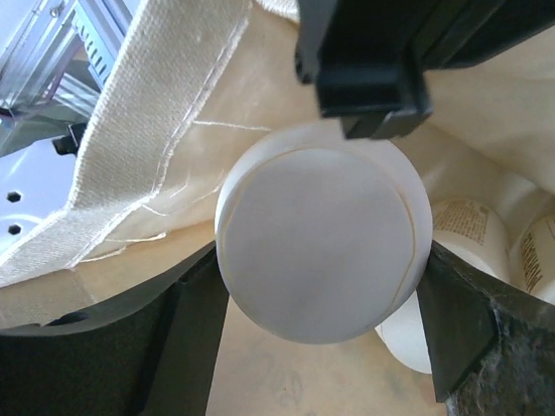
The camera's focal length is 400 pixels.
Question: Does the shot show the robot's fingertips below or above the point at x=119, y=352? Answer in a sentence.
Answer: The robot's fingertips appear above the point at x=119, y=352 in the shot.

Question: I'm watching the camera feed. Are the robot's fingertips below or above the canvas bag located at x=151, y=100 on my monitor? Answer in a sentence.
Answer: In the image, the robot's fingertips are below the canvas bag located at x=151, y=100.

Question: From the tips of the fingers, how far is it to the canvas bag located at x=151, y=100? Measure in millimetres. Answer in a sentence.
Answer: The canvas bag located at x=151, y=100 sits 77 mm from the gripper's fingertips.

